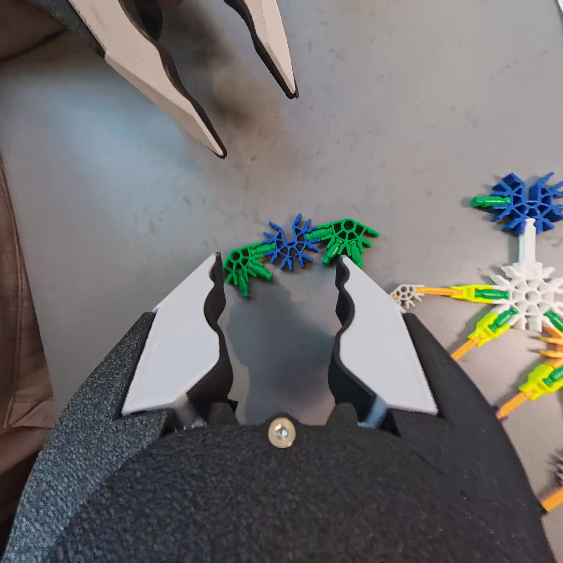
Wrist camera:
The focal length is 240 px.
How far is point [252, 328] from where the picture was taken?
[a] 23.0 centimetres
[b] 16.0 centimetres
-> b
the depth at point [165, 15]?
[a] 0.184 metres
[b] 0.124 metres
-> a
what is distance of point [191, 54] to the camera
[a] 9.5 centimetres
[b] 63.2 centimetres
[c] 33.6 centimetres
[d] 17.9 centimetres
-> d
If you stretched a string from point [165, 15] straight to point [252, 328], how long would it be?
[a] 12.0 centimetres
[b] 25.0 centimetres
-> b
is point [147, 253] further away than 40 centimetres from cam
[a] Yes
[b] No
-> b
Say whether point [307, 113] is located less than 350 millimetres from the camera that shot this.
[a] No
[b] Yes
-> b
